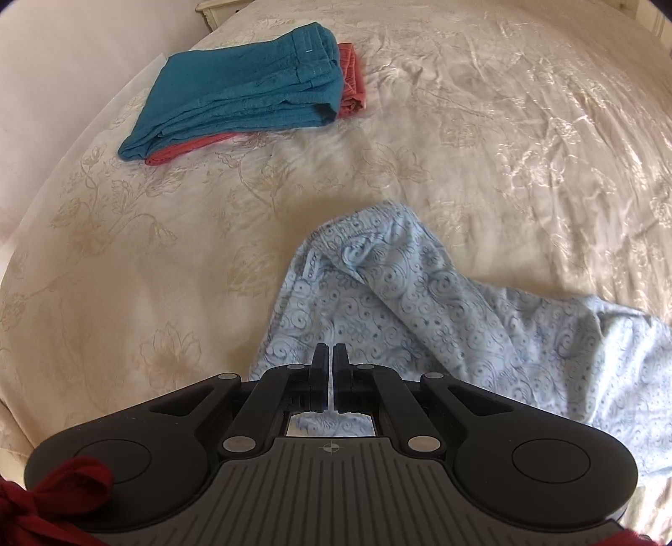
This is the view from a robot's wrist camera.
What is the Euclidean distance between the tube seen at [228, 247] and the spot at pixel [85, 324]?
Not in frame
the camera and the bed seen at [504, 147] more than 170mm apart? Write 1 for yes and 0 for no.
1
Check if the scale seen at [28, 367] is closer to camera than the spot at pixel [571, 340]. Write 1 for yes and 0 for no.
Scale not found
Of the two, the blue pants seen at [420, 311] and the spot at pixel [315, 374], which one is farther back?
The blue pants seen at [420, 311]
